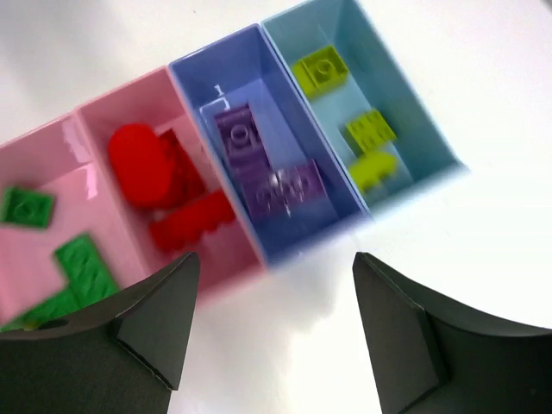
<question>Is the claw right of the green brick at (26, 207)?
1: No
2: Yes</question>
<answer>2</answer>
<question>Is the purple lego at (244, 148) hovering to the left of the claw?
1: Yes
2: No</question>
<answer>1</answer>
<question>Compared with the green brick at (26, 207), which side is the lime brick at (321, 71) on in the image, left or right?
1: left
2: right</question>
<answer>2</answer>
